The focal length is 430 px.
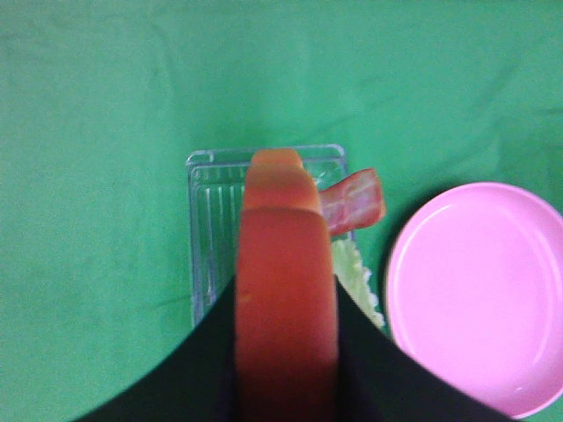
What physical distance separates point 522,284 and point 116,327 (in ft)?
1.236

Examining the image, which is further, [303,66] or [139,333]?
[303,66]

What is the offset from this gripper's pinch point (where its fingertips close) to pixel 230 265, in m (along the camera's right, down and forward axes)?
(-0.042, 0.032, 0.258)

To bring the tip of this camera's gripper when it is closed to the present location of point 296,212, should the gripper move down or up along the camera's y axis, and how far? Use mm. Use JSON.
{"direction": "up", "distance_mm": 28}

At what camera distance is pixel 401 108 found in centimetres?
44.1

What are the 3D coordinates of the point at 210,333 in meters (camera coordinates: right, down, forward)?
(-0.014, 0.028, 0.086)

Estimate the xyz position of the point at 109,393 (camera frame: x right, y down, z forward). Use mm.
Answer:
(-133, 158, 343)

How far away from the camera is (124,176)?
0.373 meters

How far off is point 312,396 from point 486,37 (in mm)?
500

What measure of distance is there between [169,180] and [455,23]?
34.5 cm

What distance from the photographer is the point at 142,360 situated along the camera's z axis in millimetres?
352

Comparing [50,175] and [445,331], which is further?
[445,331]

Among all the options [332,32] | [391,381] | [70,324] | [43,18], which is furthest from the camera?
[332,32]

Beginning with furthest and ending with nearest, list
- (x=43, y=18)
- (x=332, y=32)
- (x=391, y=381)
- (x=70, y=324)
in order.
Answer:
(x=332, y=32) > (x=43, y=18) > (x=70, y=324) > (x=391, y=381)

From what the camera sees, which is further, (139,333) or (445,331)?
(445,331)

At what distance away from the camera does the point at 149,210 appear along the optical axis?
1.224 feet

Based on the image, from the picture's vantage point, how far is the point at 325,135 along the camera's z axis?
1.375ft

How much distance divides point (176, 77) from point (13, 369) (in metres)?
0.270

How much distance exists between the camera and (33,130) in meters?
0.364

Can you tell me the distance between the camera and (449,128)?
44.9cm

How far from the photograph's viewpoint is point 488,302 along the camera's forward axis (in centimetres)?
42.0

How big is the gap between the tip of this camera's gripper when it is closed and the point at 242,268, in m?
0.044

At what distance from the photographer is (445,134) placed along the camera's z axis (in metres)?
0.446

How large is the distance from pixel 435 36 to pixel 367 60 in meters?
0.084

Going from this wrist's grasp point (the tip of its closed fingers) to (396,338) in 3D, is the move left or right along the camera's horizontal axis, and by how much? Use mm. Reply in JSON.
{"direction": "right", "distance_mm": 100}

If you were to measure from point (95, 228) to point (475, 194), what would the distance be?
345 mm

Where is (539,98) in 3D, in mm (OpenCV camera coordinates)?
(283, -101, 478)
